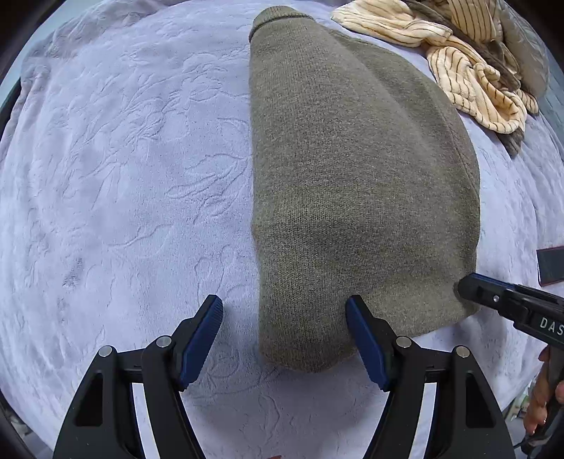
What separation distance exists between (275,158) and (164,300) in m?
0.116

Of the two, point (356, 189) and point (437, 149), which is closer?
point (356, 189)

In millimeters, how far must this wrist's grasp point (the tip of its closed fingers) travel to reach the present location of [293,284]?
20

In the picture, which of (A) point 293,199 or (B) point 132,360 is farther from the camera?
(A) point 293,199

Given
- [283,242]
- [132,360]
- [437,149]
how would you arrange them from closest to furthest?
1. [132,360]
2. [283,242]
3. [437,149]

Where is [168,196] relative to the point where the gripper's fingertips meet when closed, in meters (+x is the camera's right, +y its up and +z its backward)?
(-0.080, 0.065, -0.006)

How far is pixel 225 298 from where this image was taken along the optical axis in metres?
0.132

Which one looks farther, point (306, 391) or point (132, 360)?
point (306, 391)

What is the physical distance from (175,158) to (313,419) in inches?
8.57

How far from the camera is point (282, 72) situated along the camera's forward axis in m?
0.127

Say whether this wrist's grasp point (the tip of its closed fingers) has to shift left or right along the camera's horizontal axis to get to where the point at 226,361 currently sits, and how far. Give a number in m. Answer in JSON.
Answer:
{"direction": "left", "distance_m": 0.036}

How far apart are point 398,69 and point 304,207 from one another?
0.195 metres

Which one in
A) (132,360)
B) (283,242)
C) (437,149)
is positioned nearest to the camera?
(132,360)

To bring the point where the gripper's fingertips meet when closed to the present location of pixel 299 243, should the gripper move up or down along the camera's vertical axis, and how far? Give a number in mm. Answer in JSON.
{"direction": "up", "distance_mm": 33}

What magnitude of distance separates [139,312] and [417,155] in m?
0.233

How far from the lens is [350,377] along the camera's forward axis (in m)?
0.127

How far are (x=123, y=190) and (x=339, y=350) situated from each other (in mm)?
190

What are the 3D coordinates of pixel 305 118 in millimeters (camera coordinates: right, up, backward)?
(15, 77, -123)

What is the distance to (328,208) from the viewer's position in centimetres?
11.6

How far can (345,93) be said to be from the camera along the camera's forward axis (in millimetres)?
128

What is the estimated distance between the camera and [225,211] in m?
0.140

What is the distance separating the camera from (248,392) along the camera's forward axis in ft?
0.387

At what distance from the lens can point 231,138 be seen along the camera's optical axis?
0.497 feet

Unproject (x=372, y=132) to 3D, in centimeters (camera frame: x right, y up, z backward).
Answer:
(6.2, 7.4, -12.8)

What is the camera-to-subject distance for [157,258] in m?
0.130

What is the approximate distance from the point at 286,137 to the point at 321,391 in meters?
0.169

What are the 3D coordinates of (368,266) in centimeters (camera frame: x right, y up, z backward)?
(5.1, -1.5, -12.1)
